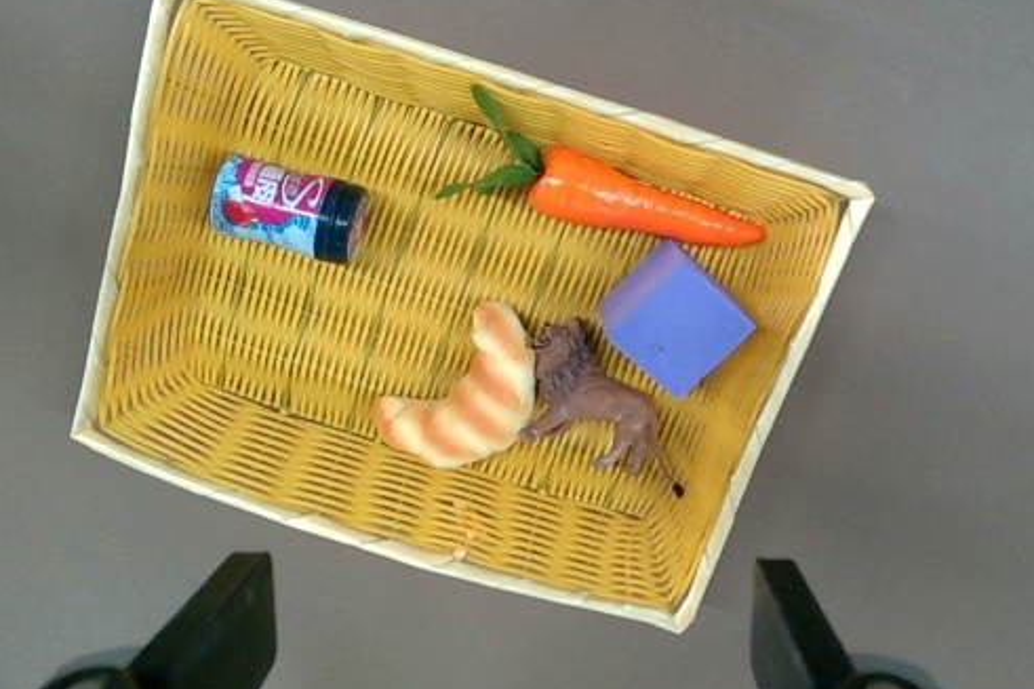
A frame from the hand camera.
How long is the bottle (meters)? No need to be exact. Just the number.
0.08

Looking at the picture, what's the actual width of the yellow basket (meters)? No need to be exact. Just the number.
0.38

is the bottle thinner than 0.054 metres across
(Y/N)
Y

Compute the depth of the yellow basket in camera coordinates. Use meters. No need to be exact. Just the number.
0.52

